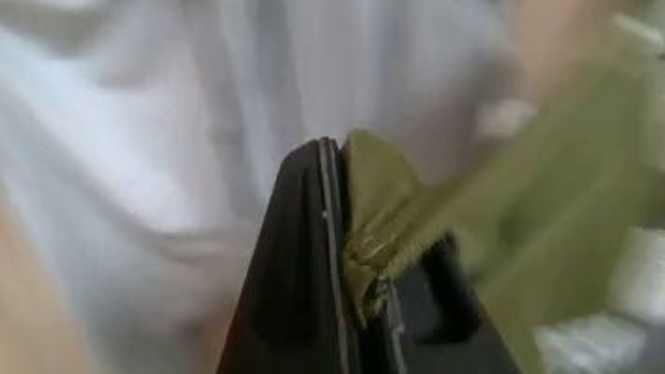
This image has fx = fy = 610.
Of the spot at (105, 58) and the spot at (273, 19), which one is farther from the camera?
The spot at (105, 58) is more distant.
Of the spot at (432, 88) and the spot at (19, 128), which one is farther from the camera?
The spot at (19, 128) is more distant.
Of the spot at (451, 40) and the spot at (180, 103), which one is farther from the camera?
The spot at (180, 103) is more distant.
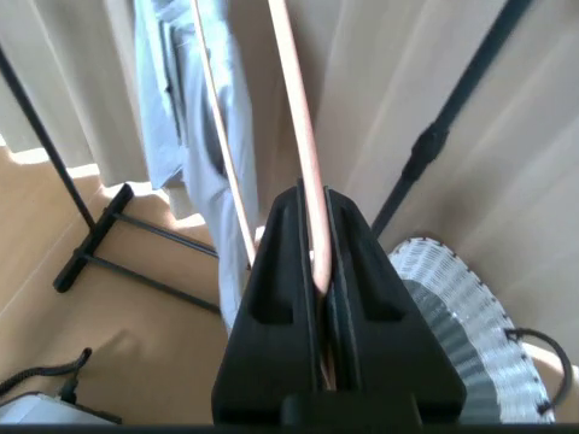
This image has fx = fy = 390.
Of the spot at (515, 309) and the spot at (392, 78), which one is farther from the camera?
The spot at (515, 309) is more distant.
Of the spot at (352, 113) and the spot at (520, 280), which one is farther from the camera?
The spot at (520, 280) is more distant.
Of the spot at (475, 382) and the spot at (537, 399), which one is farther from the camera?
The spot at (475, 382) is more distant.
